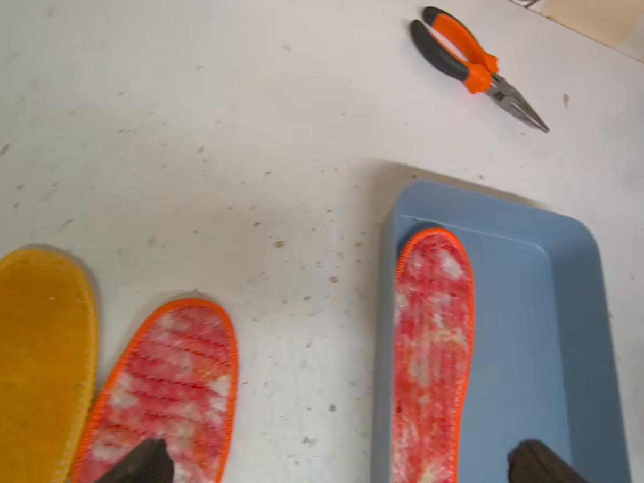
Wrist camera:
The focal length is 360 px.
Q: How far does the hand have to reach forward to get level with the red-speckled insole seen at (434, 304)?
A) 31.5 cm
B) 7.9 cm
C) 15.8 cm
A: C
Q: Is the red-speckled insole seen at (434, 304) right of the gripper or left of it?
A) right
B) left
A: A
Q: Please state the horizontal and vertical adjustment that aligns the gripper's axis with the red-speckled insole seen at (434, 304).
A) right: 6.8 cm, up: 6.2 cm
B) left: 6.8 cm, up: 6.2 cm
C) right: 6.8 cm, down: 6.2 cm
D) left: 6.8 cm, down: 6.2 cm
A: C
